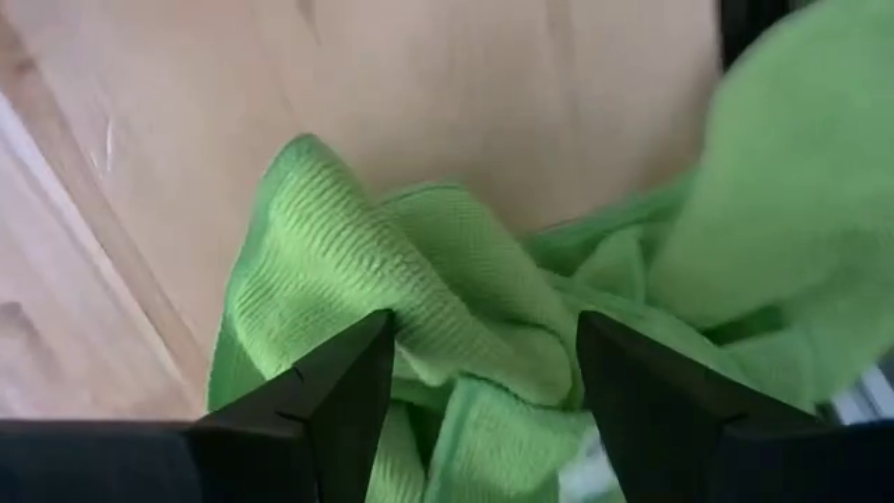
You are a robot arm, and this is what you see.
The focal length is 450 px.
From the fingertips, the distance to the lime-green towel located at (421, 322) comes to 2 centimetres.
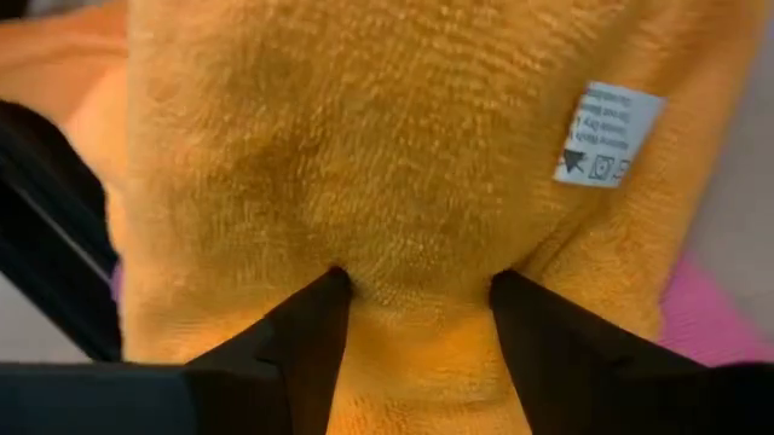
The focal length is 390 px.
From the fingertips, the distance to the pink towel located at (709, 326) comes to 9 centimetres.
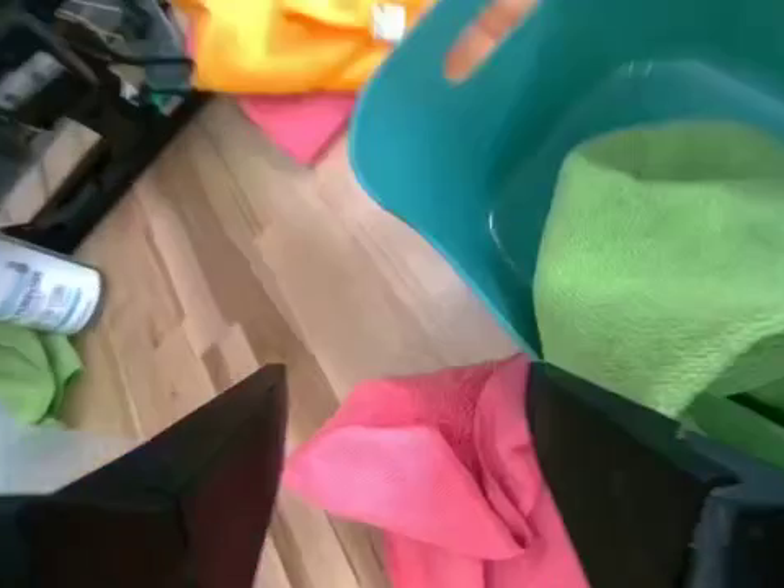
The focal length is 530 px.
From the fingertips, the distance to the pink towel located at (428, 458) comes to 15 centimetres.
